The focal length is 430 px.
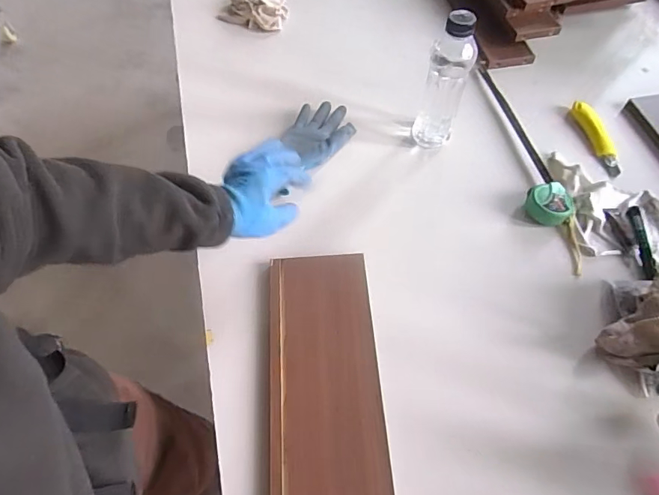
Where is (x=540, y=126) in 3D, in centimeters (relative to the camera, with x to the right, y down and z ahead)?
(41.1, -23.6, 83.3)

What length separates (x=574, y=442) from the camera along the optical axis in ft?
1.722

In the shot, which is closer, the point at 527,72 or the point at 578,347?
the point at 578,347

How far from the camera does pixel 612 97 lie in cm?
85.8

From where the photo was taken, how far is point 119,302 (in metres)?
1.568

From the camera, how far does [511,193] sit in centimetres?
72.0

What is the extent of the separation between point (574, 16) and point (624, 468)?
99.5cm

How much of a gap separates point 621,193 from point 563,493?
48.4cm

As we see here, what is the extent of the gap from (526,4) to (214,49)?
26.60 inches

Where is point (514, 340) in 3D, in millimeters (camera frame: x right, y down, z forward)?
(253, 128, 585)

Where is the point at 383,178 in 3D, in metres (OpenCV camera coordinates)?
(0.094, -0.120, 0.739)

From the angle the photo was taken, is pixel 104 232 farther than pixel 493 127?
No

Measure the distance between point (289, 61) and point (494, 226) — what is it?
558mm

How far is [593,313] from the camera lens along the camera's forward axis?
0.607m

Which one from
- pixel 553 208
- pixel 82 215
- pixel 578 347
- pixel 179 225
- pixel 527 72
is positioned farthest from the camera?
pixel 527 72

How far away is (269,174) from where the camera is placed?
0.524m

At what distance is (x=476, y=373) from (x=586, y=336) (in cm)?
16.9

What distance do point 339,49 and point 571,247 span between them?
622 millimetres

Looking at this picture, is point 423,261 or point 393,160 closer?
point 423,261

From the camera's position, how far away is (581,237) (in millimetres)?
672

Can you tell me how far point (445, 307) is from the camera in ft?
2.021

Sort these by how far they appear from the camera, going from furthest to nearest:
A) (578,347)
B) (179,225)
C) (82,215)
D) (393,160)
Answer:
(393,160) > (578,347) > (179,225) > (82,215)

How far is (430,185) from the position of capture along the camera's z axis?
73.7 cm
